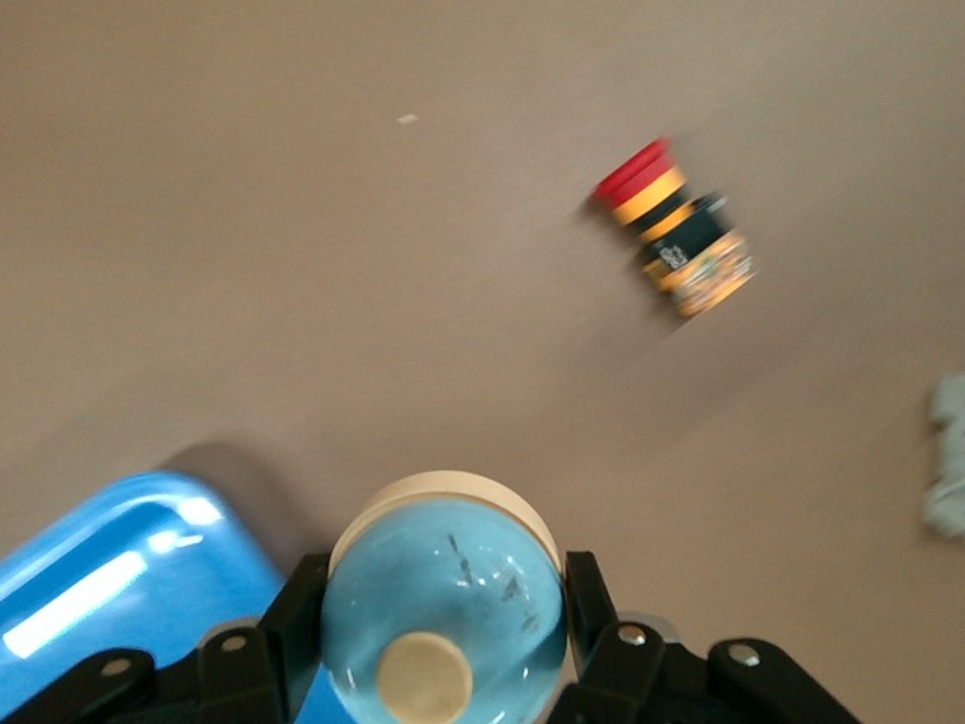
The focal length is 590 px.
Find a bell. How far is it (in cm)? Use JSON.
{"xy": [441, 596], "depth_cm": 12.3}
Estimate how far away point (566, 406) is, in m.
0.296
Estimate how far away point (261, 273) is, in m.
0.291
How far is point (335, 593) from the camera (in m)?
0.132
